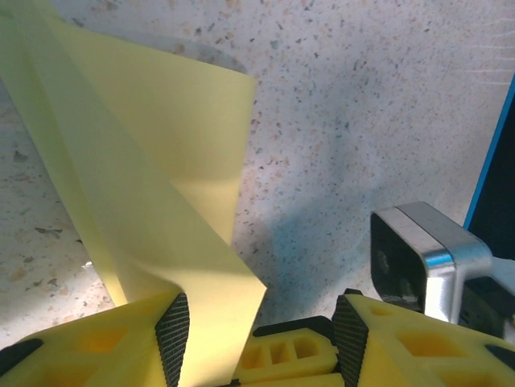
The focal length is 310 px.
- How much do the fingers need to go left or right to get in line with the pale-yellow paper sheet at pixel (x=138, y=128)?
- left: 37 mm
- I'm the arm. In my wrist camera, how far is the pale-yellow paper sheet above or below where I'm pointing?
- up: 48 mm
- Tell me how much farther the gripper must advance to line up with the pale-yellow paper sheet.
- 23 mm
